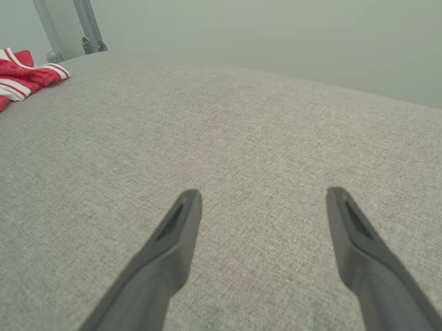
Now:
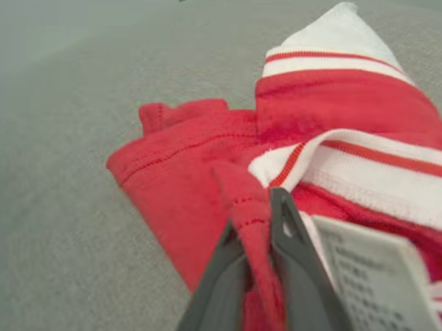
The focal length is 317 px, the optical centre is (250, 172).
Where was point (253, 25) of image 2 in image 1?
[99, 95]
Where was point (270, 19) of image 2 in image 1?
[115, 88]
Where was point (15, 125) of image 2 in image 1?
out of view
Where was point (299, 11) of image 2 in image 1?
[144, 79]
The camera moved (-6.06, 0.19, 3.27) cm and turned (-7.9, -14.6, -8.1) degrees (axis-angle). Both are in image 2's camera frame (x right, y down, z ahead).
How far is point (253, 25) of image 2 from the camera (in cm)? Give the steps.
Match in image 1: (99, 95)
Lens distortion: small
Without the rotation = (99, 95) rotated by (7.9, 14.6, 8.1) degrees = (199, 40)
Disparity in x = 199 - 253 = -54 px
Pixels from centre = 199 - 250 = -51 px
Depth = (focal length × move right - pixels from centre × move ahead) / disparity = (317 × (-6.06) - (-51) × 3.27) / (-54) = (-1921.02 - (-166.77)) / (-54) = -1754.25 / (-54) = 32.5 cm
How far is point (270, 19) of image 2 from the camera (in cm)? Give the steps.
Match in image 1: (115, 88)
Lens distortion: small
Without the rotation = (115, 88) rotated by (7.9, 14.6, 8.1) degrees = (214, 34)
Disparity in x = 214 - 270 = -56 px
Pixels from centre = 214 - 250 = -36 px
Depth = (focal length × move right - pixels from centre × move ahead) / disparity = (317 × (-6.06) - (-36) × 3.27) / (-56) = (-1921.02 - (-117.72)) / (-56) = -1803.3 / (-56) = 32.2 cm
